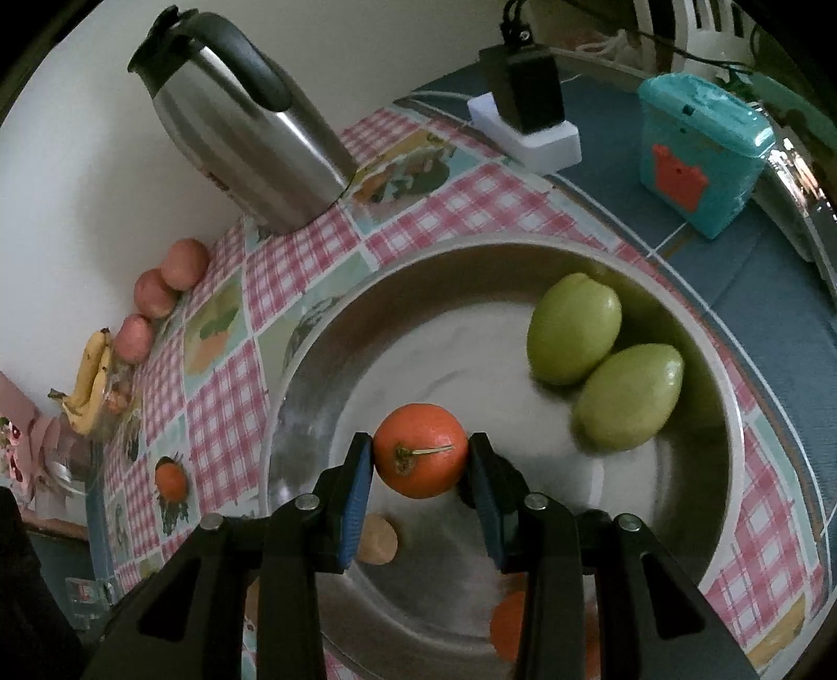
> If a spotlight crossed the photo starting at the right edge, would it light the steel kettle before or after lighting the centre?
after
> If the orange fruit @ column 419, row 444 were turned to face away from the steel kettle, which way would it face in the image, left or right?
right
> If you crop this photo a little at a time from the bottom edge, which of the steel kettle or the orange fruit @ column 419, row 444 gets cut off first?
the orange fruit
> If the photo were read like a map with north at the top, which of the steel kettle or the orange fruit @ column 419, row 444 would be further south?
the orange fruit
